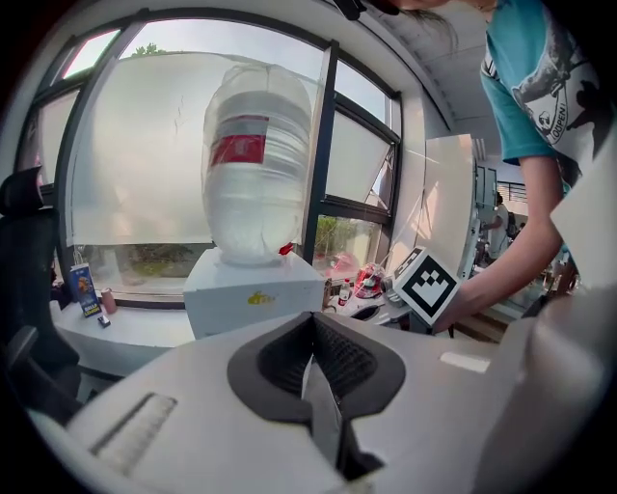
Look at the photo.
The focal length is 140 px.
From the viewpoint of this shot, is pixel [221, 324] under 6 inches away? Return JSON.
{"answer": false}

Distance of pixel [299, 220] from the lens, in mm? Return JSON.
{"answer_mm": 370}

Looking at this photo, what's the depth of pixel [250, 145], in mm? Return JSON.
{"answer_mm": 225}

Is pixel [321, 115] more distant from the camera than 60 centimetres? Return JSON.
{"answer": true}

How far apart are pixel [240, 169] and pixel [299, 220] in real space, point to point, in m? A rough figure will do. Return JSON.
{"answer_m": 0.19}

